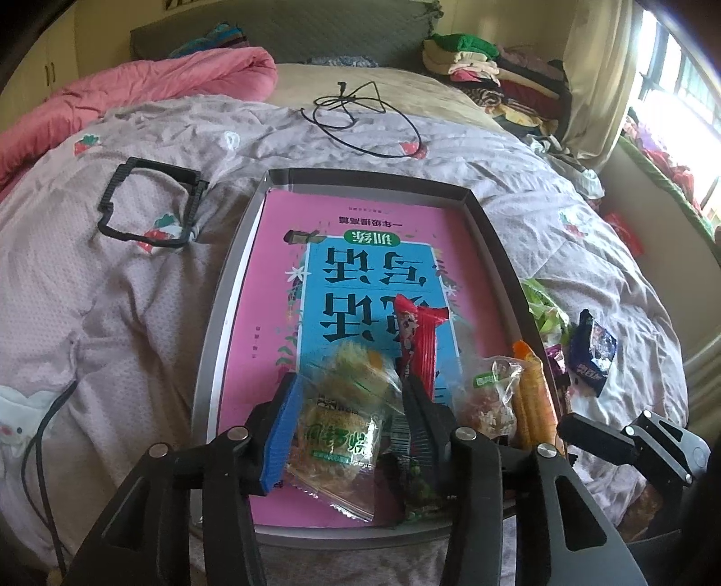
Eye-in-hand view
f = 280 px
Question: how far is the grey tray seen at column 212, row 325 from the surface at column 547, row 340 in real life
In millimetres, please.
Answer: 255 mm

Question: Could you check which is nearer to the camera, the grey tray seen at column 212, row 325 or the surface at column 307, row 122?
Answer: The grey tray seen at column 212, row 325

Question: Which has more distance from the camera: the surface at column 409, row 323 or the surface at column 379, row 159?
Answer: The surface at column 379, row 159

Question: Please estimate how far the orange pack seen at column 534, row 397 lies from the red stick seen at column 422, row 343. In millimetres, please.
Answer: 80 mm

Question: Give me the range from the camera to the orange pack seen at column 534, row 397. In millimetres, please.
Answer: 135 mm

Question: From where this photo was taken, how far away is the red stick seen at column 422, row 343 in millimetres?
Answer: 159 mm

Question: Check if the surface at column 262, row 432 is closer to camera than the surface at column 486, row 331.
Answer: Yep

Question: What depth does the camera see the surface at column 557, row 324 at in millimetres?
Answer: 184 mm

